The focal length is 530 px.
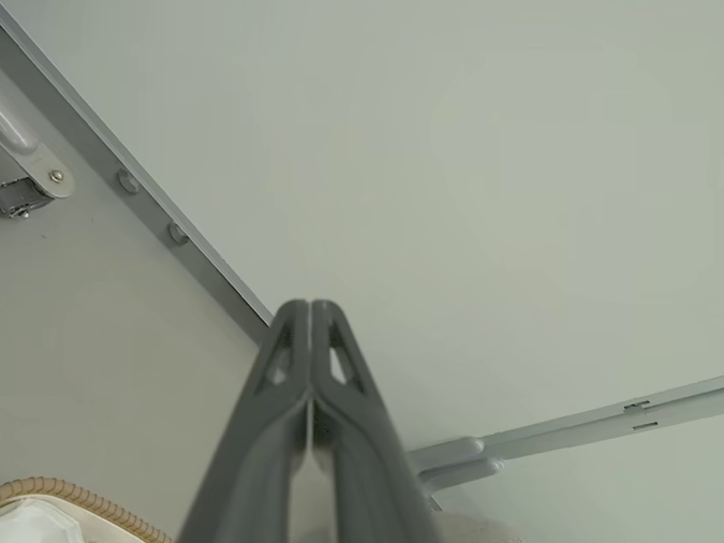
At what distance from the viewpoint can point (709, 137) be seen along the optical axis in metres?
0.577

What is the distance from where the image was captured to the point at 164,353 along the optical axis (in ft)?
2.178

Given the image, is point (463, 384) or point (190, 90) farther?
point (463, 384)

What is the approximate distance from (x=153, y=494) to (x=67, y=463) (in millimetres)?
115

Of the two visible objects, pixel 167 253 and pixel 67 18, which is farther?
pixel 167 253

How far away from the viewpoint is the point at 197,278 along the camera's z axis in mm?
787

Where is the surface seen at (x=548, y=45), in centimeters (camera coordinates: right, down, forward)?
(18.1, -22.0, 53.5)

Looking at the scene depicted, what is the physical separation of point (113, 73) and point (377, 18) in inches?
12.01

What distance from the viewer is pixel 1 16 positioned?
0.541m

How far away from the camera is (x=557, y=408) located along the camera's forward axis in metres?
0.850

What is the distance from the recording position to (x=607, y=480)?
37.10 inches

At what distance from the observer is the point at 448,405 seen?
0.865 m

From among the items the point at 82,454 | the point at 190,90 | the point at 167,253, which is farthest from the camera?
the point at 167,253

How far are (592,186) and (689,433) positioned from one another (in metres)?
0.487

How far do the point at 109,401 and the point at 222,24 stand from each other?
436 mm

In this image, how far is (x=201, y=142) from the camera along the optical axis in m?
0.619

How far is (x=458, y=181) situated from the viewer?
63.0 centimetres

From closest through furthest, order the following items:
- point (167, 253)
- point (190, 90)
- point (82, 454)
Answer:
point (82, 454)
point (190, 90)
point (167, 253)

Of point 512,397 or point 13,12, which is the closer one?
point 13,12

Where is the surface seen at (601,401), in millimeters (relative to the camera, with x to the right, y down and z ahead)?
(364, 200, 835)

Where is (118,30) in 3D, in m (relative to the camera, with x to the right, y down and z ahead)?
(-0.266, -0.266, 0.545)

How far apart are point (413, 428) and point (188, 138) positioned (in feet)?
1.971

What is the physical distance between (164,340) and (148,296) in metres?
0.064
